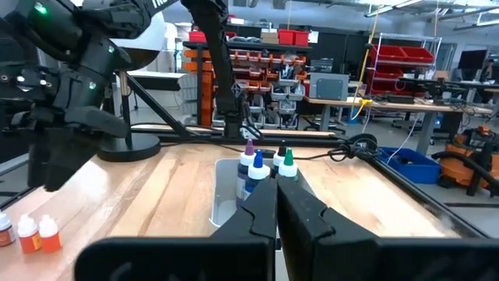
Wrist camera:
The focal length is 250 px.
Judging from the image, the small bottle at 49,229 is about 1.9 inches long.
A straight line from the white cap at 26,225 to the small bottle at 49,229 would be 1.0 inches long.
